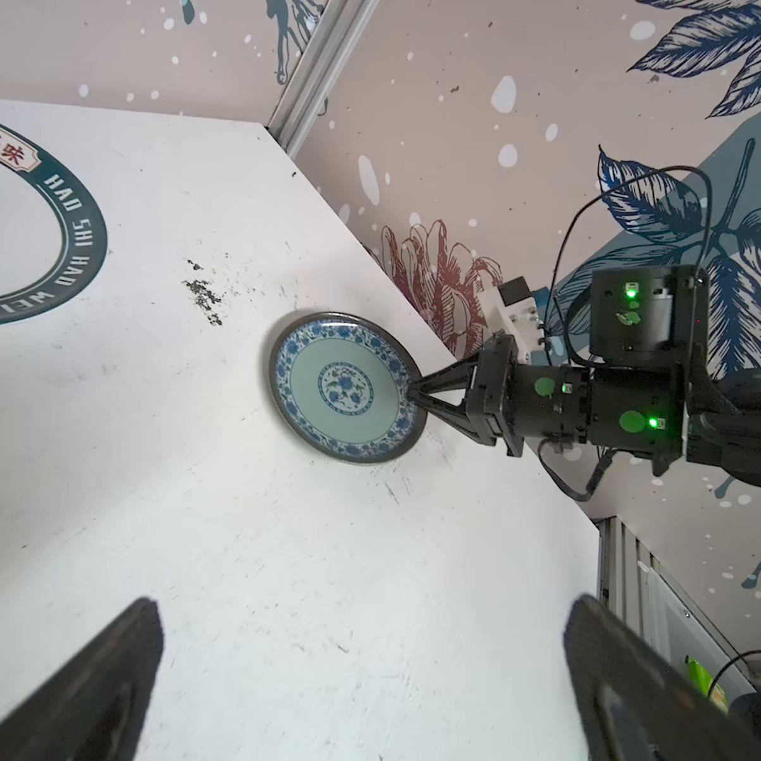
Projected onto the approach axis, the distance from the fingertips to the teal plate seen at (343, 389) comes to thirty centimetres.
With the gripper as reference, the teal plate seen at (343, 389) sits to the left.
